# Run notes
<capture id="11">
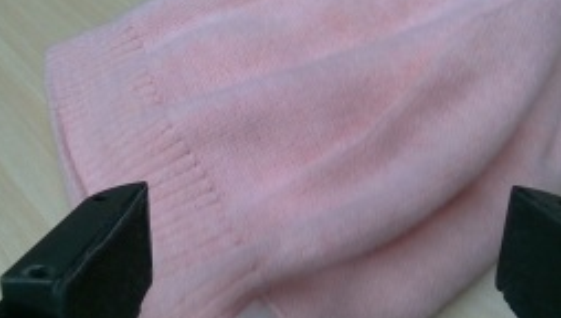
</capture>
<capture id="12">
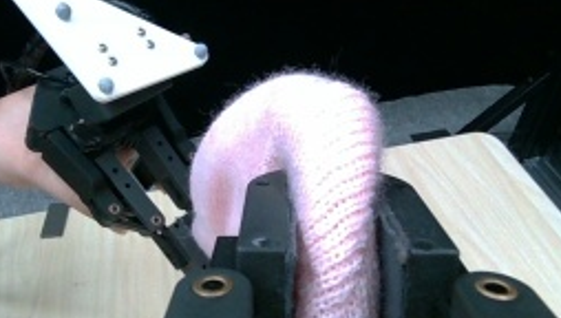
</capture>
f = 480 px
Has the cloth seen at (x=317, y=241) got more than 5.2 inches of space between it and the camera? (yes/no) no
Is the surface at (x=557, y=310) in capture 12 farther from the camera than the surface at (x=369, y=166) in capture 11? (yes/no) yes
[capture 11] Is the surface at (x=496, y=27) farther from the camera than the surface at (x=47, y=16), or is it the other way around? surface at (x=47, y=16)
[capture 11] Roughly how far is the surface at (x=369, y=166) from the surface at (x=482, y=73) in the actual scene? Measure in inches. 1.8
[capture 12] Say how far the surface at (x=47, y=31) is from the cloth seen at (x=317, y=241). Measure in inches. 6.4
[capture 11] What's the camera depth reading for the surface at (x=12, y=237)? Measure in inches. 7.8
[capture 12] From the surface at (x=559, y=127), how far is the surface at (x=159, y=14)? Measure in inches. 47.4
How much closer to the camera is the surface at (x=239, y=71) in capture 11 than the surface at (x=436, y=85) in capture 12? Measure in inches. 47.2
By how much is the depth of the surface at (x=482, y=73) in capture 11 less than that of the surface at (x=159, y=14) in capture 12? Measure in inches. 33.9
